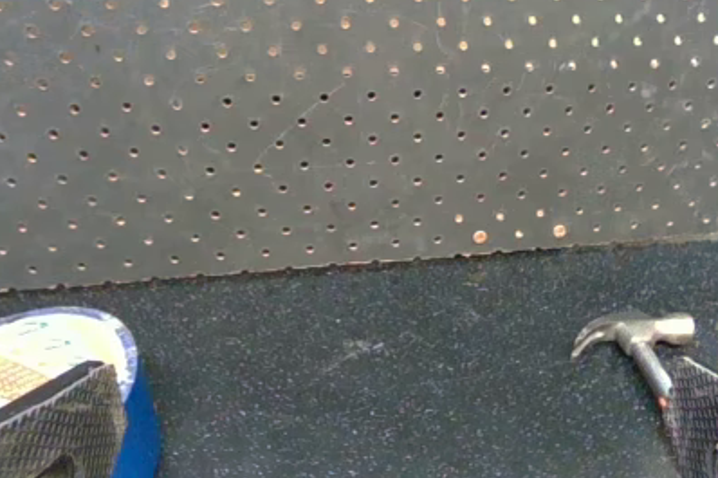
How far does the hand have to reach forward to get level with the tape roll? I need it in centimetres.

Roughly 10.4 cm ahead of the tips.

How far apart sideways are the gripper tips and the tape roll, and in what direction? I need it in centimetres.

Roughly 16.0 cm left for the tape roll.

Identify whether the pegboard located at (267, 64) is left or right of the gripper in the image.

Left.

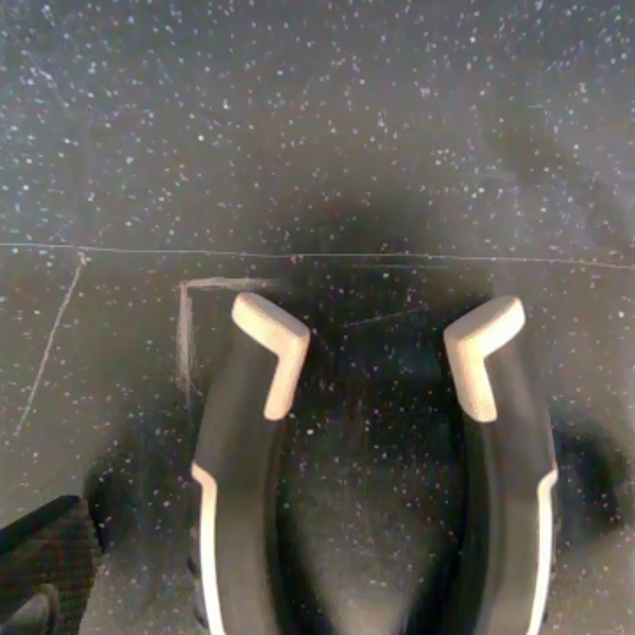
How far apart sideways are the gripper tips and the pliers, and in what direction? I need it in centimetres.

Roughly 2.2 cm right for the pliers.

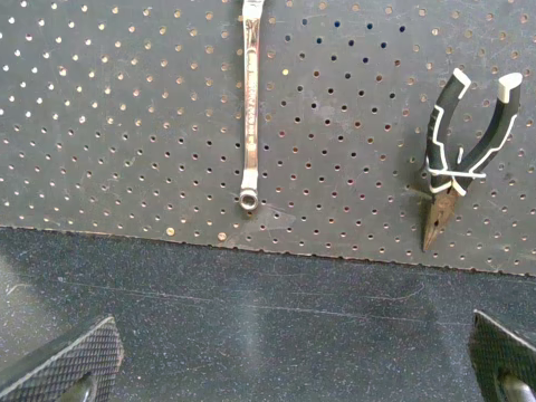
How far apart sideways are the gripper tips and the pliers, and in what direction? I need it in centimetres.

Roughly 11.9 cm right for the pliers.

